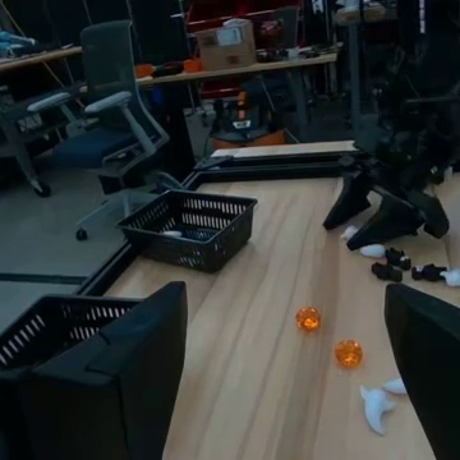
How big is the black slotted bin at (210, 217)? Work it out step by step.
True size ≈ 16.9 cm
Edges: (119, 222), (250, 237)
Size in the image = √((250 - 119)² + (237 - 222)²) = 132 px
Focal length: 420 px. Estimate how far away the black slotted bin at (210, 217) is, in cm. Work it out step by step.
Distance from the camera = focal length · true size / size in the image = 420 · 16.9 / 132 = 53.8 cm
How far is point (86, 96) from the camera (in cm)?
267.0
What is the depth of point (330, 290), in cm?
43.3
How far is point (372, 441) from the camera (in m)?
0.284
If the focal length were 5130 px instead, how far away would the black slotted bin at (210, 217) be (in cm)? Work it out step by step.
Distance from the camera = focal length · true size / size in the image = 5130 · 16.9 / 132 = 656.8 cm
